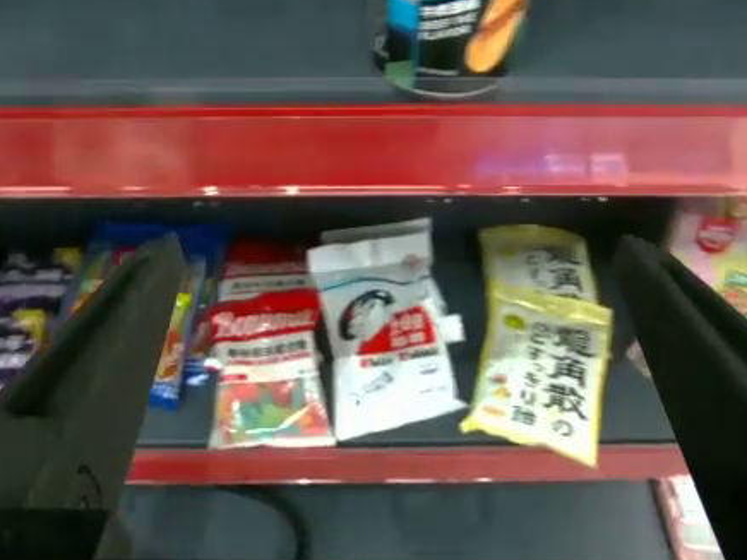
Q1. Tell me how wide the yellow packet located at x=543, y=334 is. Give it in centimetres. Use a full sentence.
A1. The physical width of the yellow packet located at x=543, y=334 comes out to 12.5 cm.

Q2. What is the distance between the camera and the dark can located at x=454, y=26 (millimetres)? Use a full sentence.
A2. The distance between the lens and the dark can located at x=454, y=26 is 221 mm.

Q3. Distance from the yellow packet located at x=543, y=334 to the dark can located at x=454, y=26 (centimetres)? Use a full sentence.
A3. The 3D distance between the dark can located at x=454, y=26 and the yellow packet located at x=543, y=334 comes to 47.1 cm.

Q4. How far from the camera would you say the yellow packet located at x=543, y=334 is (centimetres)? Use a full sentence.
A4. The yellow packet located at x=543, y=334 appears at a camera distance of 62.9 cm.

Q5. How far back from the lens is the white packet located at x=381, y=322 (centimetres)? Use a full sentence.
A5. From where the picture was taken, the white packet located at x=381, y=322 is about 61.3 cm away.

